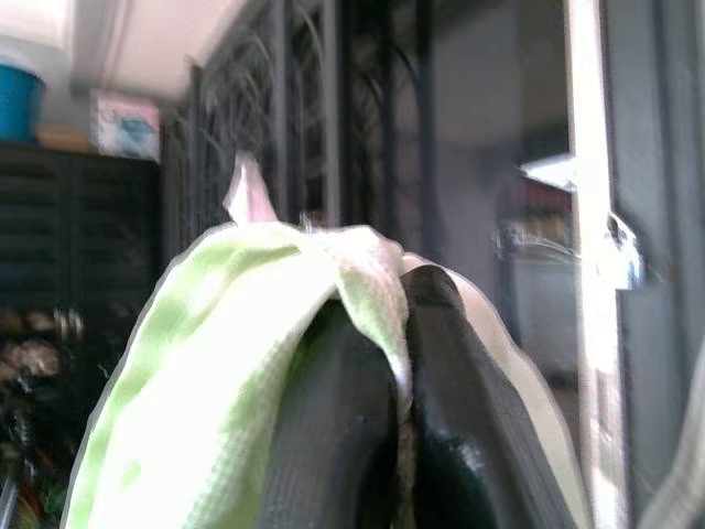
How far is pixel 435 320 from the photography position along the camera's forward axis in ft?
0.22

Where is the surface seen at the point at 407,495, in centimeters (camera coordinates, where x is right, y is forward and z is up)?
(0.8, 6.1, -3.3)

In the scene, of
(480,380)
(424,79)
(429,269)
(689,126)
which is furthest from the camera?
(424,79)

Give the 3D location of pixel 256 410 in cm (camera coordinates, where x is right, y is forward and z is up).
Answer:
(-1.4, 6.5, -2.2)

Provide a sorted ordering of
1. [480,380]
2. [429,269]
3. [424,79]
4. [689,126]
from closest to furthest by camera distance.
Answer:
[480,380] < [429,269] < [689,126] < [424,79]

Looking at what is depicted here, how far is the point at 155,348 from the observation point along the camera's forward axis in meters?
0.12

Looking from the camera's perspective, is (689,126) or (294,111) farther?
(294,111)

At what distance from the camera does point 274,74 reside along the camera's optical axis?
1053 millimetres

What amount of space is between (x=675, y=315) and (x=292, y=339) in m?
0.49

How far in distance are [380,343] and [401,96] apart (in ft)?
2.83

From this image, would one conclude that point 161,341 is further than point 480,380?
Yes

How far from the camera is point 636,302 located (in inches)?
18.04

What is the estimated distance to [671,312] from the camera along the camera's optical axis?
0.43 m

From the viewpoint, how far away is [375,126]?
0.89 meters

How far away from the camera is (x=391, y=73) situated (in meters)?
0.87

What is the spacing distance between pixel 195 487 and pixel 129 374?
0.07 meters

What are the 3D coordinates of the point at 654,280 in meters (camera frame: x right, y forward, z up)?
(0.304, 0.444, -0.021)

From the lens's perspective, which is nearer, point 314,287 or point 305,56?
point 314,287

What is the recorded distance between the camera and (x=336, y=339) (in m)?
0.06

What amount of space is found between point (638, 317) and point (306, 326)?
0.50m

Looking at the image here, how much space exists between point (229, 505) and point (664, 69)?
1.819ft

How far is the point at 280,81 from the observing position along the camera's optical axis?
1006 mm

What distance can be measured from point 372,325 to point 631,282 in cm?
49.4
